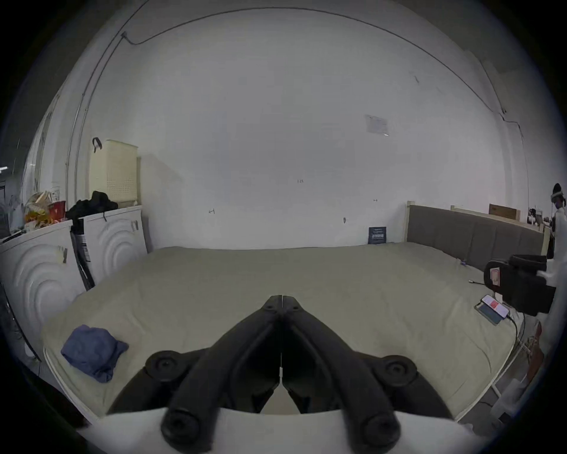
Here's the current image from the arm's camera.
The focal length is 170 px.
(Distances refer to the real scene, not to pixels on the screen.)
Between the point at x=162, y=240 and the point at x=238, y=263, the distance is 820 mm.
The point at x=298, y=112 lies at roughly 1038 mm from the camera.
The distance from the camera to the point at x=298, y=230 is 1198 mm.
The distance between the lens and the point at x=162, y=240 is 1160 mm.
Between the point at x=288, y=203 and the point at x=238, y=263, the one that lies farther from the camera is the point at x=288, y=203.
The range from the camera to the point at x=249, y=187 is 1128 mm.
